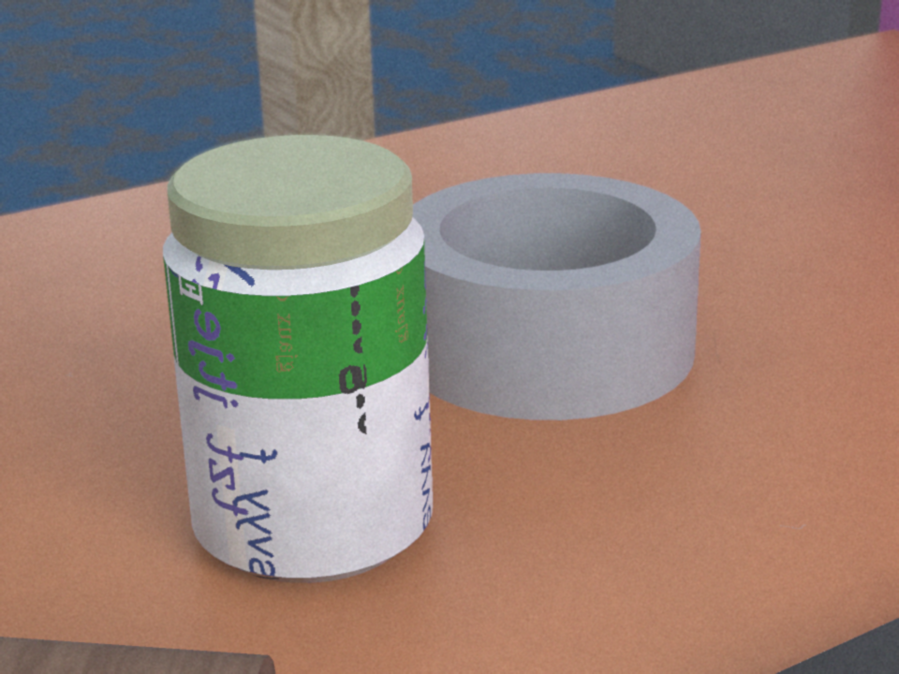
Prompt: How big is the depth gap between the surface at column 566, row 474 and the jar at column 301, row 354 in millimetres? Leave out the unit.
Response: 90

Prompt: Identify the one closer to the camera: the surface at column 279, row 482 or the surface at column 655, row 233.
Response: surface at column 279, row 482

Prompt: Give the depth of the surface at column 495, row 449 relative to the camera. Report lengths in millimetres. Leave out the unit.
Response: 538

Prompt: What is the distance between the camera and the surface at column 435, row 298 in millimetres? Leave out the unit.
Response: 554

Prompt: Estimate the camera's range to the surface at column 175, row 504. Report lengths in millimetres. Leave out the unit.
Response: 513

Prompt: Could you estimate how far the surface at column 659, row 387 is from the camera in millimetres? Leave out the unit.
Response: 566

